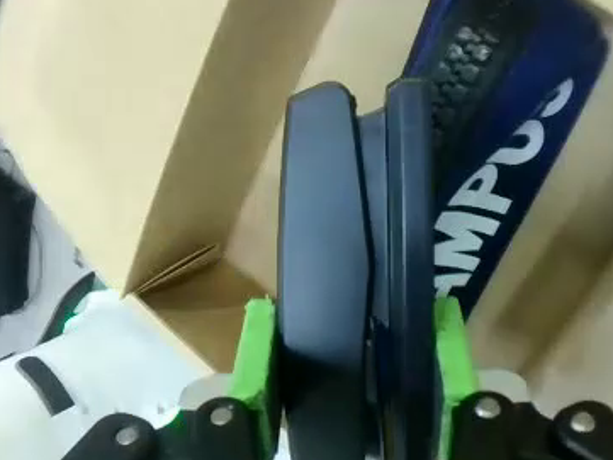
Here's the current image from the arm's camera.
What's the distance from my viewpoint to the spot at pixel <2, 438>?
Answer: 388 mm
I'd like the distance from the camera to the spot at pixel <38, 2>.
Answer: 334 mm
The spot at pixel <61, 389>: how much farther than the spot at pixel <56, 170>?
Answer: 116 mm
How far from the camera would you say the spot at pixel <143, 109> is?
Answer: 274 mm
Does the spot at pixel <131, 50> sit beyond the 400 mm mark from the camera? Return a boolean.
Answer: false
What's the depth of the spot at pixel <472, 145> in this frame?
Answer: 200 mm
